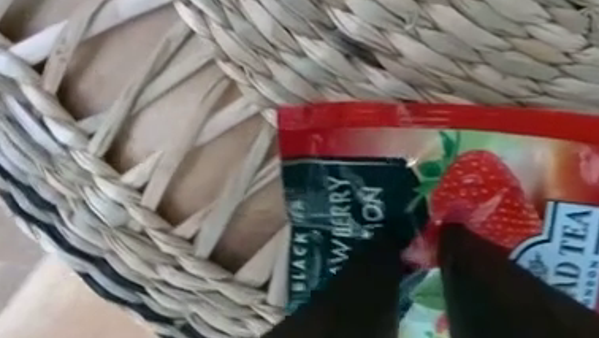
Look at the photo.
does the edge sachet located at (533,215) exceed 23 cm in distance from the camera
nope

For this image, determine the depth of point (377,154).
~9.5 cm

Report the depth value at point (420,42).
~8.8 cm

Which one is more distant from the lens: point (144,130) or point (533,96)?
point (144,130)

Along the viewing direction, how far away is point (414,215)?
~9.7 cm

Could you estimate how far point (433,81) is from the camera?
~9.1 cm

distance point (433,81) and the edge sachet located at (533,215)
~3.1 cm

